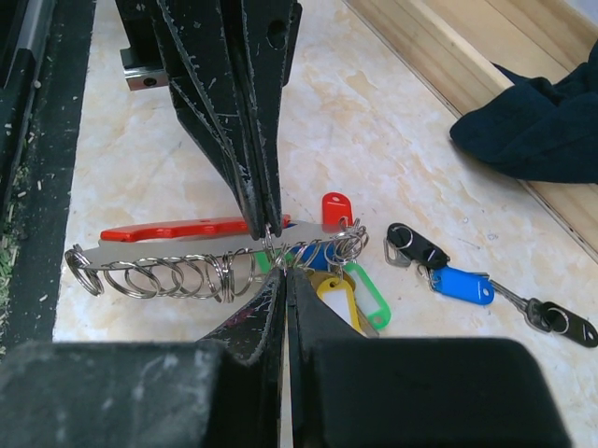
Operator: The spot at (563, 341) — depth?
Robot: About 0.262 metres.
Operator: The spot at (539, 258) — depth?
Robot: About 0.297 metres.
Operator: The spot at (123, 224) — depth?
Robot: About 0.235 metres.
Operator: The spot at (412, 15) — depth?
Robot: About 0.364 metres.
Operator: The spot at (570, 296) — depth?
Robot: About 0.284 metres.
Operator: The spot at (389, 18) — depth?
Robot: About 0.389 metres.
